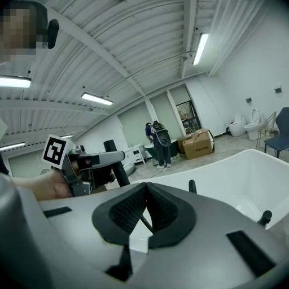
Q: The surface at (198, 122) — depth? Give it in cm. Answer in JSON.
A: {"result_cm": 317.2}
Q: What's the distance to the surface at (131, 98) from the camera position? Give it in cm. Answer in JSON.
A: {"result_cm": 334.6}
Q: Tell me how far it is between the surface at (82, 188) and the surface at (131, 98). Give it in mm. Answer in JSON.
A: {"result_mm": 3798}
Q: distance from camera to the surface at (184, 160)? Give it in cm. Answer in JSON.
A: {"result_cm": 230.9}
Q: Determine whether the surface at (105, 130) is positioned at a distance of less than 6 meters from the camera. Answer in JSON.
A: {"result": true}
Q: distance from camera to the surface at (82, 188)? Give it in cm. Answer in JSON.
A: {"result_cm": 15.0}
